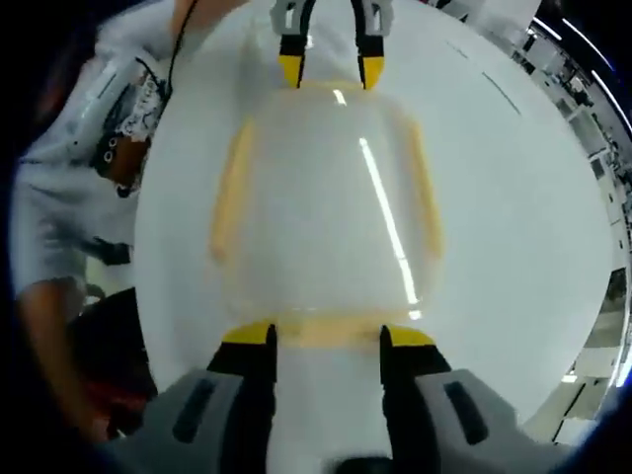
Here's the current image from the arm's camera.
distance camera the spot at pixel (155, 197)
Round it.
Answer:
~16cm
Which is closer to where the photo was taken from, the spot at pixel (239, 394) or the spot at pixel (170, 129)?
Answer:
The spot at pixel (239, 394)
From where this photo was taken, how far away is the spot at pixel (482, 250)? Round it.
Answer:
~16cm
What's the depth of the spot at pixel (157, 262) in this frame? Round it.
Answer:
~15cm
Please estimate how far the spot at pixel (165, 181) lies from the spot at pixel (157, 262). Round it.
Answer:
~9cm
Length of the straight line joining the spot at pixel (492, 196) and the spot at pixel (482, 250)? Round it.
Answer:
~7cm
